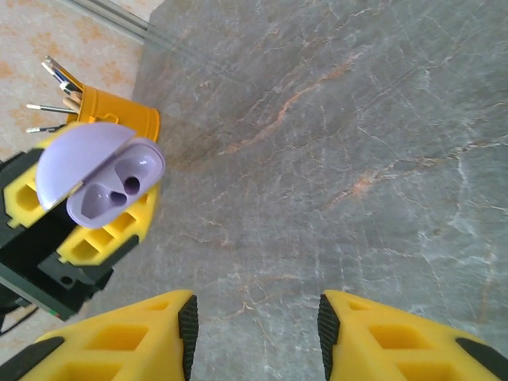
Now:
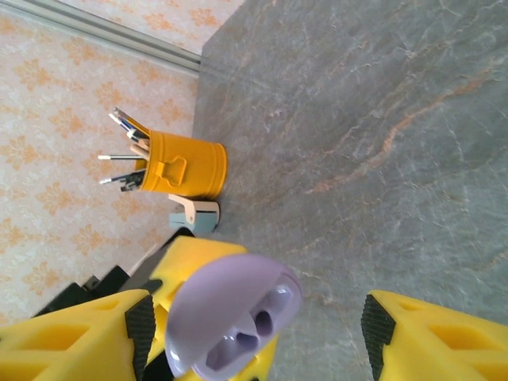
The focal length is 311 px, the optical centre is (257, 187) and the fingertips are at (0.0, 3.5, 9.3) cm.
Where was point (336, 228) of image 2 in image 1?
[237, 183]
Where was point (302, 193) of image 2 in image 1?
[216, 154]
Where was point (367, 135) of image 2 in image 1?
[268, 106]
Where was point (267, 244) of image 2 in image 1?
[184, 199]
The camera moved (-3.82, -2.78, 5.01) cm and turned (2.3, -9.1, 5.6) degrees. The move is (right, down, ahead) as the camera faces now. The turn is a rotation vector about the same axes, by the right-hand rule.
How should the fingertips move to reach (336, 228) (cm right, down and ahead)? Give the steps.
In image 1: (237, 183)
Lens distortion: small
With the camera's turn undone = (237, 183) rotated by (-2.3, 9.1, -5.6) degrees = (287, 195)
Parallax in x = 287 - 336 = -49 px
Pixels from centre = 287 - 257 = 30 px
Depth = (focal length * move right - pixels from centre * move ahead) / parallax = (311 * (-3.82) - 30 * 5.01) / (-49) = (-1188.02 - 150.3) / (-49) = -1338.32 / (-49) = 27.3 cm
Right of the camera = (x - centre x) * depth / focal length = (336 - 257) * 27.3 / 311 = 6.9 cm
Down from the camera = (y - centre y) * depth / focal length = (228 - 187) * 27.3 / 311 = 3.6 cm
Offset = (right, down, depth) - fingertips = (6.9, 3.6, 27.3) - (0.0, 3.5, 9.3) = (6.9, 0.1, 18.0) cm
Would closing now pinch that exact spot? no
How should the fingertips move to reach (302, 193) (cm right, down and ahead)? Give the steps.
In image 1: (216, 154)
Lens distortion: small
With the camera's turn undone = (216, 154) rotated by (-2.3, 9.1, -5.6) degrees = (263, 169)
Parallax in x = 263 - 302 = -39 px
Pixels from centre = 263 - 257 = 6 px
Depth = (focal length * move right - pixels from centre * move ahead) / parallax = (311 * (-3.82) - 6 * 5.01) / (-39) = (-1188.02 - 30.06) / (-39) = -1218.08 / (-39) = 31.2 cm
Right of the camera = (x - centre x) * depth / focal length = (302 - 257) * 31.2 / 311 = 4.5 cm
Down from the camera = (y - centre y) * depth / focal length = (193 - 187) * 31.2 / 311 = 0.6 cm
Offset = (right, down, depth) - fingertips = (4.5, 0.6, 31.2) - (0.0, 3.5, 9.3) = (4.5, -2.9, 21.9) cm
Would closing now pinch that exact spot? no
